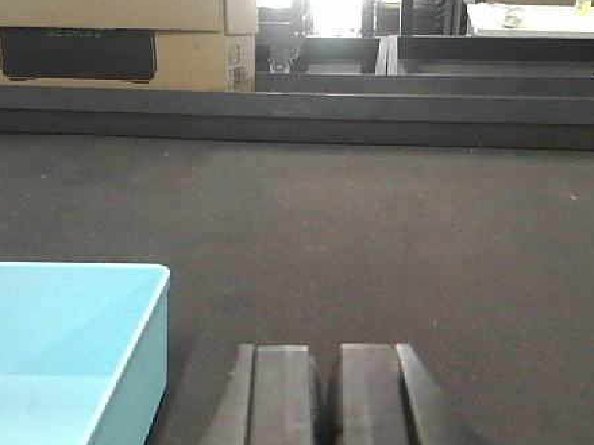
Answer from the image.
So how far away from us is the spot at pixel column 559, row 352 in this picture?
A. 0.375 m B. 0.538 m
B
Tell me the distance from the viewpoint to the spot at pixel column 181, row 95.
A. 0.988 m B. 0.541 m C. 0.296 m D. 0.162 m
A
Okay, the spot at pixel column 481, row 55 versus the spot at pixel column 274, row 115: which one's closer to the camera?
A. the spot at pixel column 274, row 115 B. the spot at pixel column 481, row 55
A
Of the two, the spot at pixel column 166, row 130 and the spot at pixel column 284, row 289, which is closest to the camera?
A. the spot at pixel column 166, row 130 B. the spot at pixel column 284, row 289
B
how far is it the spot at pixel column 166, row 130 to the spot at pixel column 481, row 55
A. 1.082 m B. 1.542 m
A
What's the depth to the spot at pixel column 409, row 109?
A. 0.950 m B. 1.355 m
A
